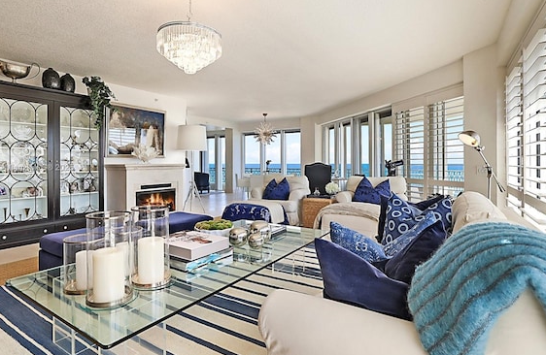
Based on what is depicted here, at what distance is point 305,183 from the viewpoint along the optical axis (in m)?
5.38

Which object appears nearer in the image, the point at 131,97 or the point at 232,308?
the point at 232,308

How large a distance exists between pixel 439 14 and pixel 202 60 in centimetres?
222

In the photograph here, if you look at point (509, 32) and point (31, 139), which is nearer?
point (509, 32)

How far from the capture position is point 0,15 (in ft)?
8.77

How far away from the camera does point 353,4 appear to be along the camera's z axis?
2.62m

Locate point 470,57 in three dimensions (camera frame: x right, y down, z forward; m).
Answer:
(2.44, -1.49, 3.85)

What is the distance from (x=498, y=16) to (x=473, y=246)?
319 centimetres

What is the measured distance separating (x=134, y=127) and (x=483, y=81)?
17.2ft

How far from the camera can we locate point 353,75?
15.9ft

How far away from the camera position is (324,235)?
276 centimetres

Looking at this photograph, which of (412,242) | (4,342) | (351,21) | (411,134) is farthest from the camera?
(411,134)

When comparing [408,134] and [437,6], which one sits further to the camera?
[408,134]

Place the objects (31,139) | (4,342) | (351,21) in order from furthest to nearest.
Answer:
(31,139)
(351,21)
(4,342)

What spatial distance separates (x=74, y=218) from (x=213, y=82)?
3022 millimetres

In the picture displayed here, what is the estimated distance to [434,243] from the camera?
1.15 m

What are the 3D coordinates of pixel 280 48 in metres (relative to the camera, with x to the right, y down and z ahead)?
(0.08, -1.55, 3.62)

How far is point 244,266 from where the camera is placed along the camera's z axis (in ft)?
6.13

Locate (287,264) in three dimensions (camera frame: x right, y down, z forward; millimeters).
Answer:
(136, 859, 3067)

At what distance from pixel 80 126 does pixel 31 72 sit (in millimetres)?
916

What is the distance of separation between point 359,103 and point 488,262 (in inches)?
251

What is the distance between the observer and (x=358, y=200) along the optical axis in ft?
14.0

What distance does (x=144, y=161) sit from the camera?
17.9 ft
